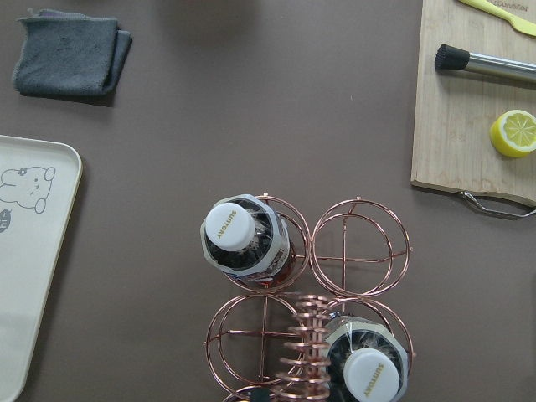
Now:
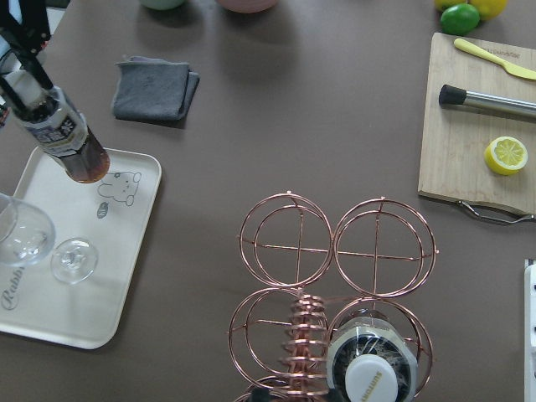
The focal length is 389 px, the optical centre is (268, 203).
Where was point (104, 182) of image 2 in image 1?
[4, 183]
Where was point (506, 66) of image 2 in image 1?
[513, 22]
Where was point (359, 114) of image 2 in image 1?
[337, 83]
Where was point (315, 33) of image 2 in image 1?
out of view
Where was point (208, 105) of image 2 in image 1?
[144, 74]
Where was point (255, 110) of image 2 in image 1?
[205, 80]
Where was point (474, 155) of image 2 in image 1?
[478, 133]
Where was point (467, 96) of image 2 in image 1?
[470, 59]
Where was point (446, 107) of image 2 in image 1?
[444, 73]
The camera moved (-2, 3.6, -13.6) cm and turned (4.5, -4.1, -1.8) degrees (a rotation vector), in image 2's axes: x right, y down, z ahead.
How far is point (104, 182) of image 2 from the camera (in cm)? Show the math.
Match in image 1: (4, 183)
Lens distortion: small
Without the rotation = (4, 183) rotated by (-4.5, 4.1, 1.8) degrees = (43, 206)
Disparity in x = 43 − 104 = -61 px
Pixels from centre = 43 − 268 = -225 px
Depth = (focal length × move right − pixels from centre × move ahead) / disparity = (389 × (-2) − (-225) × (-13.6)) / (-61) = (-778 − 3060) / (-61) = -3838 / (-61) = 62.9 cm
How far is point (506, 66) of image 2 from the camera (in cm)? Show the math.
Match in image 1: (513, 22)
Lens distortion: small
Without the rotation = (513, 22) rotated by (-4.5, 4.1, 1.8) degrees = (550, 58)
Disparity in x = 550 − 506 = 44 px
Pixels from centre = 550 − 268 = 282 px
Depth = (focal length × move right − pixels from centre × move ahead) / disparity = (389 × (-2) − 282 × (-13.6)) / 44 = (-778 − (-3835.2)) / 44 = 3057.2 / 44 = 69.5 cm
